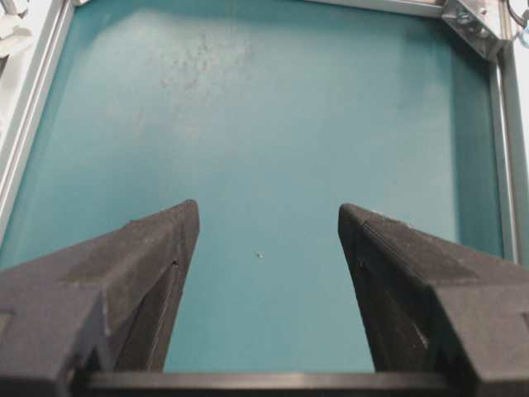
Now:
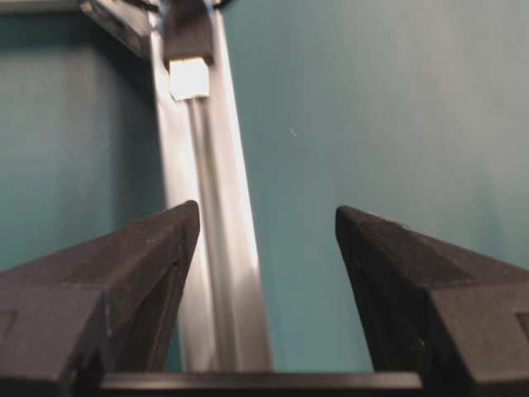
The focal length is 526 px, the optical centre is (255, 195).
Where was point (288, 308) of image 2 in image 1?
out of view
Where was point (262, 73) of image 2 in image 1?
out of view
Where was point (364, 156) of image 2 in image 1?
out of view
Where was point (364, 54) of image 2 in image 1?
out of view
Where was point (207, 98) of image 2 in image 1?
out of view
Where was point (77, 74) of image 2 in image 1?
[433, 62]
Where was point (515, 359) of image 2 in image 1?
on the gripper
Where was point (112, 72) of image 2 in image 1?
[458, 66]
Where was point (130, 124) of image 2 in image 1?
[470, 105]
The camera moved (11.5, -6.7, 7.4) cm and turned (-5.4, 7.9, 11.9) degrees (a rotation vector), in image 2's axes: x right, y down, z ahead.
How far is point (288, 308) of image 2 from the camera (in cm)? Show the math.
Match in image 1: out of view, so can't triangulate
Depth ~ 20.7 cm
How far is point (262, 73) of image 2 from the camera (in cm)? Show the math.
Match in image 1: out of view, so can't triangulate
Depth ~ 23.9 cm
